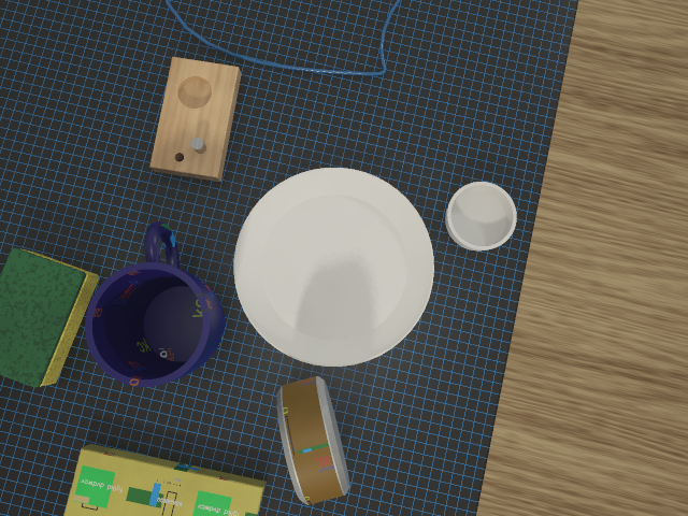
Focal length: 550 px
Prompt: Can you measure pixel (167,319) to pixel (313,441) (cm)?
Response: 16.9 cm

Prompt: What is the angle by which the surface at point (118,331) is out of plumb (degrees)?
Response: 4 degrees

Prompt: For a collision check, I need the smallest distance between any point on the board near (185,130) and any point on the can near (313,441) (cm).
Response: 17.6 cm

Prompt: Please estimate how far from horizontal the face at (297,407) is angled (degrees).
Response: 42 degrees

